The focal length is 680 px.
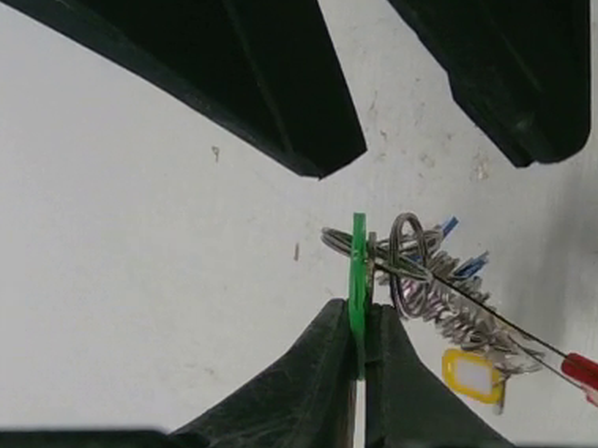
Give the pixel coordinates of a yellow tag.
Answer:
[475,376]

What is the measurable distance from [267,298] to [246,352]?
46 millimetres

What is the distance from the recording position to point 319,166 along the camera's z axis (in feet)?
0.443

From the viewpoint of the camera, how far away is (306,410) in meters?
0.087

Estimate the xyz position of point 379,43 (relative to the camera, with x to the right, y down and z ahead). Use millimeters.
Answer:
(48, -106, 401)

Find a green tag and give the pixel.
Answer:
[358,265]

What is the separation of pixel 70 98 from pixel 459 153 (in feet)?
1.092

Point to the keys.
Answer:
(452,306)

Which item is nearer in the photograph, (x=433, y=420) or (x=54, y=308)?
(x=433, y=420)

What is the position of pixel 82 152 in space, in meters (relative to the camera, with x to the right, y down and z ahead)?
(-0.168, -0.056, 0.565)

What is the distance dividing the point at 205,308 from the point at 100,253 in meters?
0.115

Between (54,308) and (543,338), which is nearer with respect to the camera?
(543,338)

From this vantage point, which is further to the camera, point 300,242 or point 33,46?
point 33,46

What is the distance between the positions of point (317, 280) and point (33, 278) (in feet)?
0.978

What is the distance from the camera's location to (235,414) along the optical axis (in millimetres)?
86

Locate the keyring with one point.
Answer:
(406, 268)

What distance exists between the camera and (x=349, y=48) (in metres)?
0.413

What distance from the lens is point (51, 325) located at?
61.9 centimetres

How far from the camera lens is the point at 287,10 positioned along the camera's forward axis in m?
0.131

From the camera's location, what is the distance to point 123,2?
0.111 metres

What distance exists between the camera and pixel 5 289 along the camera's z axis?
2.134 ft
